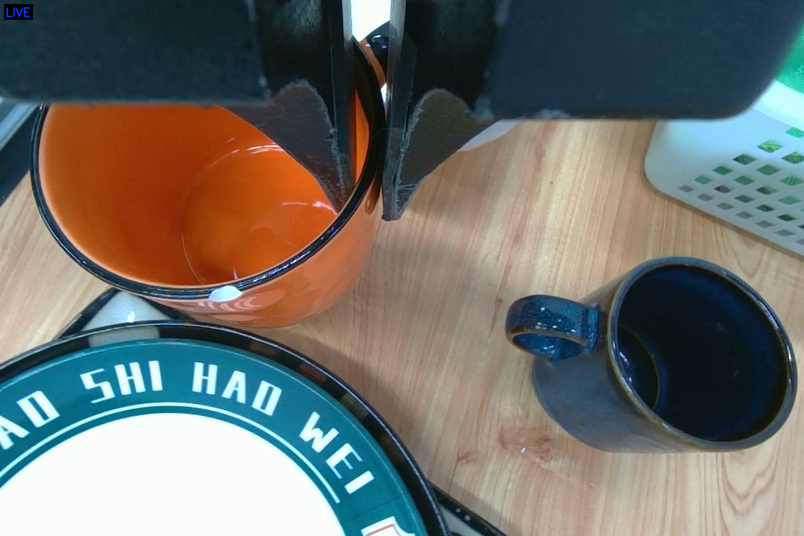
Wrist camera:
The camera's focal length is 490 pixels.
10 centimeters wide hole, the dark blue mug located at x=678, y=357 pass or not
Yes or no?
yes

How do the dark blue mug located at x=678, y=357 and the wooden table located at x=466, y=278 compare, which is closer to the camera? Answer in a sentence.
Out of the dark blue mug located at x=678, y=357 and the wooden table located at x=466, y=278, closest to the camera is the dark blue mug.

